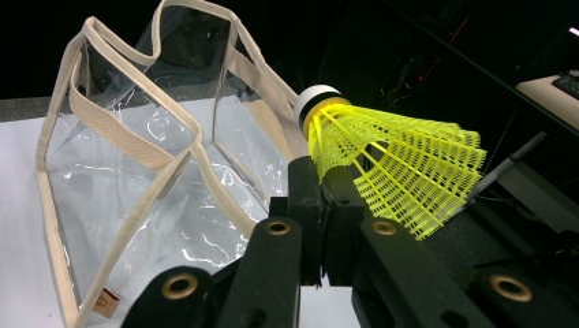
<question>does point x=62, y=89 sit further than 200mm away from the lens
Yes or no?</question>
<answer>yes</answer>
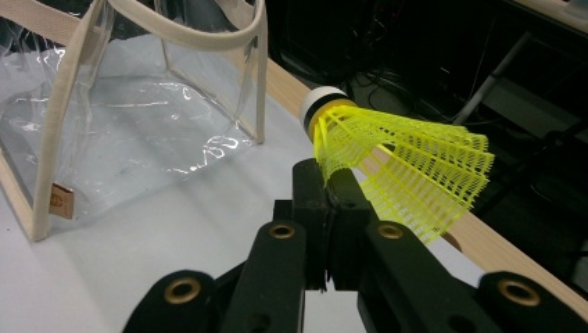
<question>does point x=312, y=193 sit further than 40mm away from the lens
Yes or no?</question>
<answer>yes</answer>
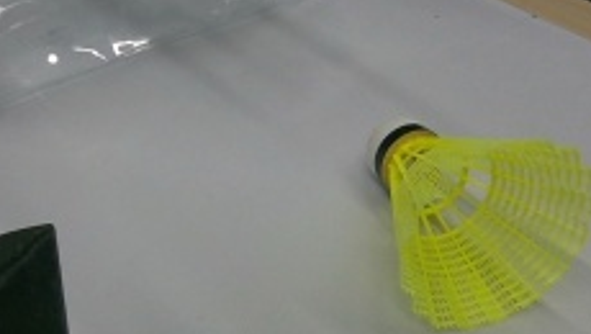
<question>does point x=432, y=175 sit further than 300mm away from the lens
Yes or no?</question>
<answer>no</answer>
